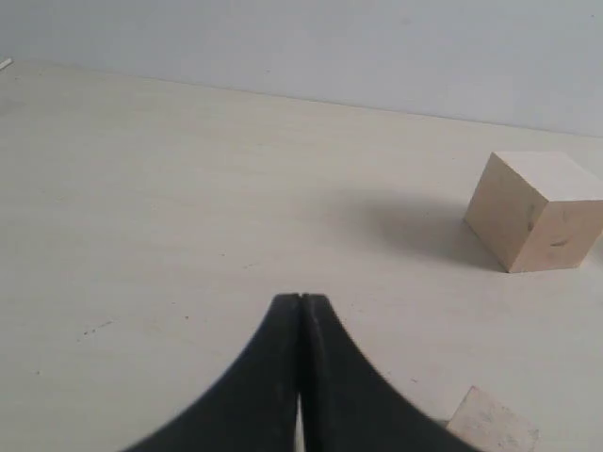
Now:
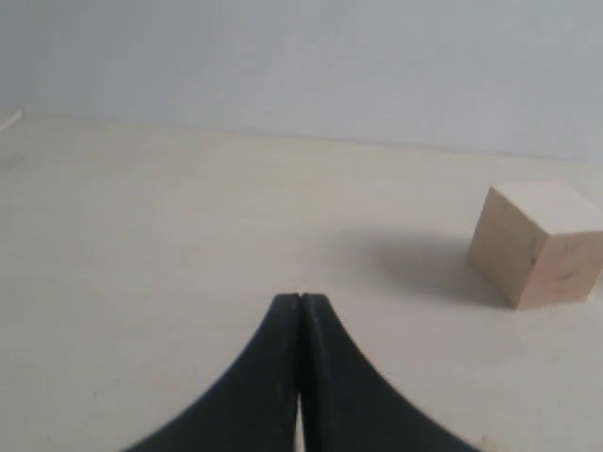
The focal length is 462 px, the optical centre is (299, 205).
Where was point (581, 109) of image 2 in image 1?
[586, 78]
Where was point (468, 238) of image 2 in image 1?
[465, 203]
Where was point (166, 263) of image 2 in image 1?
[163, 217]
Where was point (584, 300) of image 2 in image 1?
[576, 267]
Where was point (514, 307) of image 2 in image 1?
[507, 270]
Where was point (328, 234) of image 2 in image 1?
[326, 195]
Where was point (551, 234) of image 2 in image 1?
[550, 202]
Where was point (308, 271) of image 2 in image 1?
[305, 230]
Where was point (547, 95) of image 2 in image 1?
[553, 61]
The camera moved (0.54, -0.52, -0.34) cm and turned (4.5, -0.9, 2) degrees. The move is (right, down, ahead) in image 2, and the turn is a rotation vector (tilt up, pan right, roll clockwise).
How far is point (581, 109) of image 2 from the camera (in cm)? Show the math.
Match in image 1: (586, 78)
Lens distortion: small
Without the rotation = (586, 78) rotated by (-4.5, 0.9, -2) degrees = (587, 105)
Shift in x = 587 - 581 = 6 px, too small to triangulate
Estimated depth ~ 66.8 cm
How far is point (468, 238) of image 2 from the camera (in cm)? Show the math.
Match in image 1: (465, 203)
Lens distortion: small
Without the rotation = (465, 203) rotated by (-4.5, 0.9, -2) degrees = (474, 233)
Shift in x = 474 - 468 = 6 px, too small to triangulate
Estimated depth ~ 50.2 cm
